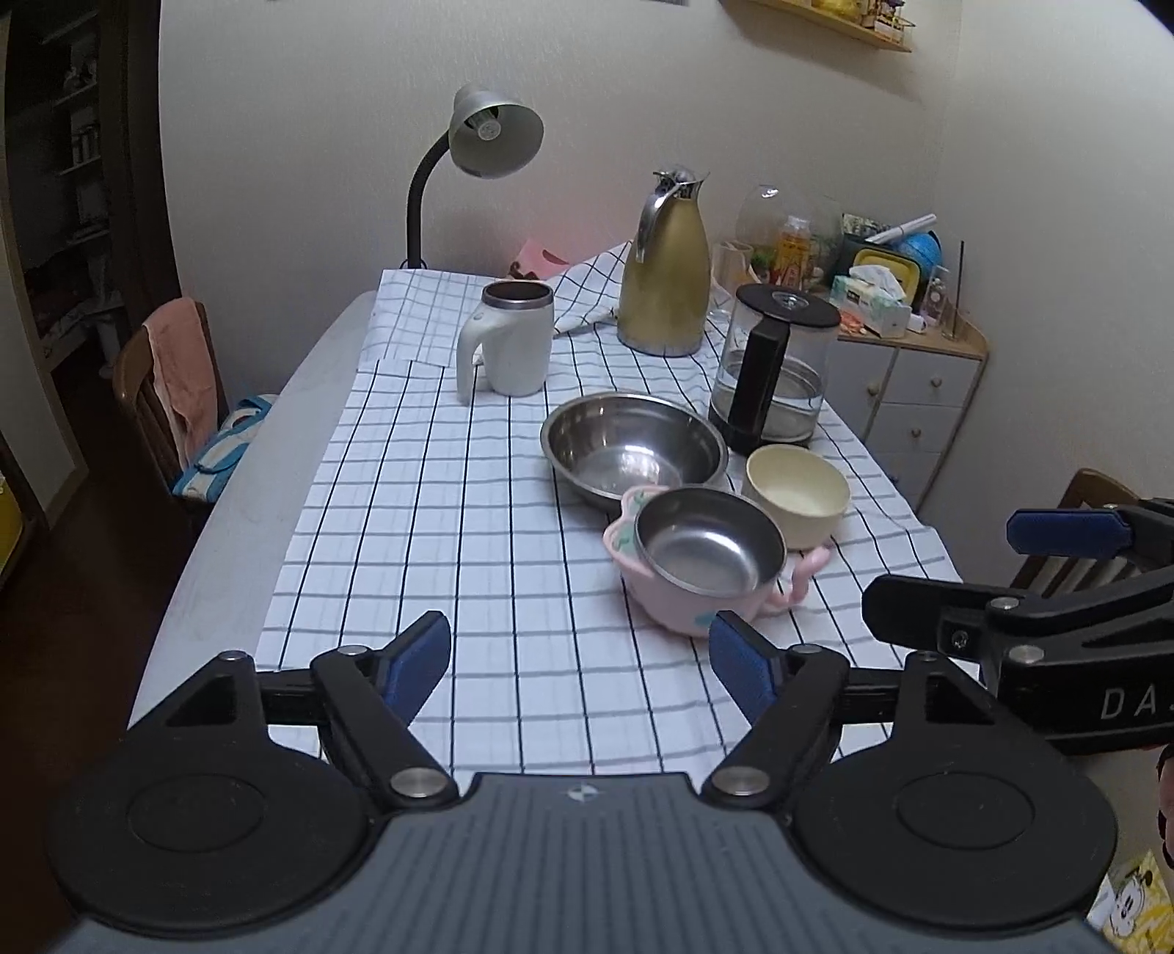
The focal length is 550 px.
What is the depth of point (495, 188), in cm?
100.5
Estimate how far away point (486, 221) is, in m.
1.047
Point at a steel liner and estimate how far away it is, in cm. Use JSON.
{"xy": [704, 557], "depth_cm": 46.1}
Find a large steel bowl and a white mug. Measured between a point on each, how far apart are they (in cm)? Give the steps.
Large steel bowl: at (634, 448), depth ≈ 60.5 cm
White mug: at (509, 338), depth ≈ 64.6 cm
Difference across the image ≈ 20.0 cm
Depth difference = 64.6 − 60.5 = 4.1 cm
Distance = √(difference across the image² + depth difference²) = √(20.0² + 4.1²) = 20.4 cm
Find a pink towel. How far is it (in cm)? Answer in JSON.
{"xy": [180, 382], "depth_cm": 92.2}
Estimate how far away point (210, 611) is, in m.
0.400
